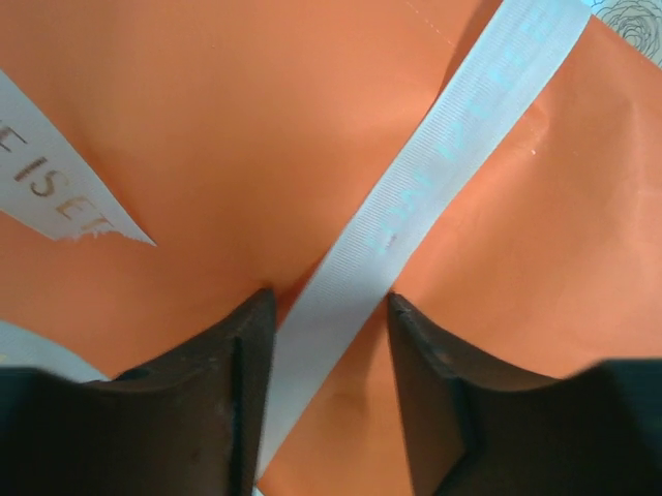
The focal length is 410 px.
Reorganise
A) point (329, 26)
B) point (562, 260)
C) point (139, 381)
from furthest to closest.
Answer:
point (562, 260) > point (329, 26) > point (139, 381)

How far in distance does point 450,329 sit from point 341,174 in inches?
2.64

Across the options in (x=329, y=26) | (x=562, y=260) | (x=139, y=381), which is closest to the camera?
(x=139, y=381)

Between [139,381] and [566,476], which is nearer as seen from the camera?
[566,476]

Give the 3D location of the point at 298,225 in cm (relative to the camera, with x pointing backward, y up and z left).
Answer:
(-13.5, 0.8, 0.9)

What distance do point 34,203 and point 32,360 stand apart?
54 millimetres

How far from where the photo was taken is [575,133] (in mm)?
128

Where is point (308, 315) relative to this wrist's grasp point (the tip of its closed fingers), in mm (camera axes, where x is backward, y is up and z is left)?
(9, -4, 8)

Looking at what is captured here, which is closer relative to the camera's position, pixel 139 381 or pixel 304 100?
pixel 139 381

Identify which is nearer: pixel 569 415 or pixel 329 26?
pixel 569 415

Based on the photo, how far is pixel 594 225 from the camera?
13.4 centimetres

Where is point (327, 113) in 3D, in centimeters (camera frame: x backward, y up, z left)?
(-12.3, 4.1, 0.0)

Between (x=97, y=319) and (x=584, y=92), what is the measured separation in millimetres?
174

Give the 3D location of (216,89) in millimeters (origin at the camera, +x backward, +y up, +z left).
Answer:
(-119, 47, 32)

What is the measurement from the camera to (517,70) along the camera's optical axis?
0.123 metres

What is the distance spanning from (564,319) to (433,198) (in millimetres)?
64

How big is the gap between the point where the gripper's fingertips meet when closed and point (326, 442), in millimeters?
54

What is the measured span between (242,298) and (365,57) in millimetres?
87

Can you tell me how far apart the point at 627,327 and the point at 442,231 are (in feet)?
0.237

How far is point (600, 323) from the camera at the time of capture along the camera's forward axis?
140 millimetres

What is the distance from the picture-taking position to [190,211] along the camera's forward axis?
0.130m

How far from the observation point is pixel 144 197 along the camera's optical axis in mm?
128

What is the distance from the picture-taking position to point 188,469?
66mm

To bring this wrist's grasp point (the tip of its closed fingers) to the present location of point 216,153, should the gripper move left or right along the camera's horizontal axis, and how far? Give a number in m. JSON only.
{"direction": "left", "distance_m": 0.035}

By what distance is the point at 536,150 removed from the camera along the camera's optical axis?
132 millimetres

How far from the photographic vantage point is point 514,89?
0.124 meters

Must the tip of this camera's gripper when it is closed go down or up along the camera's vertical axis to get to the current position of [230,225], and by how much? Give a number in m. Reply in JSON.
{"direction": "up", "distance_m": 0.026}
